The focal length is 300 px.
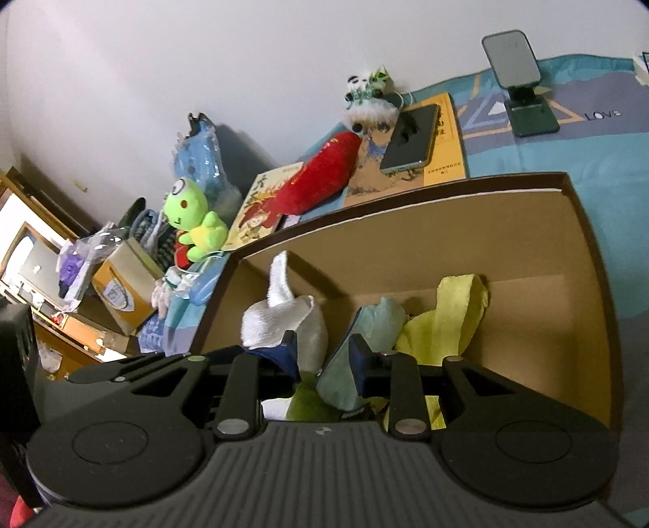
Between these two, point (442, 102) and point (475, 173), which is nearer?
point (475, 173)

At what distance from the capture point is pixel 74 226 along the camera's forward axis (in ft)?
5.178

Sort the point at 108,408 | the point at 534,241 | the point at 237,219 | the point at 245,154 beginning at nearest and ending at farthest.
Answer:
1. the point at 108,408
2. the point at 534,241
3. the point at 237,219
4. the point at 245,154

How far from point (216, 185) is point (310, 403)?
0.544 m

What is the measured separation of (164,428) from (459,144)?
0.432 metres

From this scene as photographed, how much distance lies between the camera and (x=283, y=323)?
27.5 cm

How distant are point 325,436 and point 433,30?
55.4cm

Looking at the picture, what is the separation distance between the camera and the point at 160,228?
2.601 ft

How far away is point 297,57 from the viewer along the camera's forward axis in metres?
0.483

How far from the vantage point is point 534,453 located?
0.131 ft

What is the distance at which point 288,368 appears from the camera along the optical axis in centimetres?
10.4

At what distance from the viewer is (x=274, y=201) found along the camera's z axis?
1.748ft

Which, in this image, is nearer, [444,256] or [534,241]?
[534,241]

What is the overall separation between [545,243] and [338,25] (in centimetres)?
47.9

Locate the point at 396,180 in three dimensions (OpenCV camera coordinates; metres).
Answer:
(0.098, -0.116, 0.397)

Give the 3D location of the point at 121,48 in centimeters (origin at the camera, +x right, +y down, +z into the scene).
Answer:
(-51.9, -55.2, 48.9)

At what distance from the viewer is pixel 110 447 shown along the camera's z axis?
4.0cm

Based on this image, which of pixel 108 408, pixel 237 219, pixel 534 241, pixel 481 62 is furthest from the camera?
pixel 237 219

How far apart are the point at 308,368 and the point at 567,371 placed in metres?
0.225

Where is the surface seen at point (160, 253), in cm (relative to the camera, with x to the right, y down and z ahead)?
(-48.5, -3.2, 80.0)

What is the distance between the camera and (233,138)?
2.312 feet

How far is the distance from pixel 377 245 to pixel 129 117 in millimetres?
896

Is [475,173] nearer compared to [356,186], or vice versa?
[475,173]
